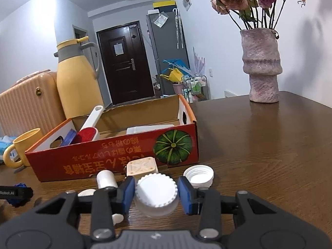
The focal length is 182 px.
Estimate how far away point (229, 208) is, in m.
0.087
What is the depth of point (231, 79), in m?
1.280
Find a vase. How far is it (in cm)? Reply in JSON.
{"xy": [262, 64], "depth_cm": 44.1}
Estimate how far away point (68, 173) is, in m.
0.301
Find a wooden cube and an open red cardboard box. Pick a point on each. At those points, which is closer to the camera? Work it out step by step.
Wooden cube: pixel (141, 167), depth: about 24.7 cm
Open red cardboard box: pixel (107, 157), depth: about 28.1 cm
Depths: 24.7 < 28.1
Closer: wooden cube
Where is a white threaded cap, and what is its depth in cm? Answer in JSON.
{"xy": [198, 175], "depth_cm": 23.4}
